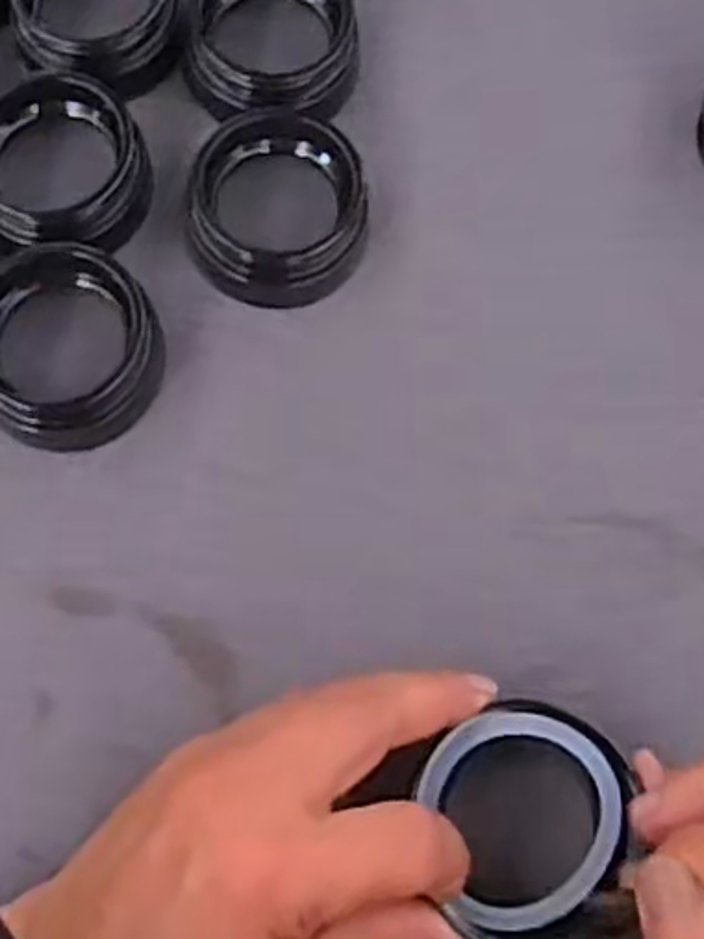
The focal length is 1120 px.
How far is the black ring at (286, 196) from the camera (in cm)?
40.9
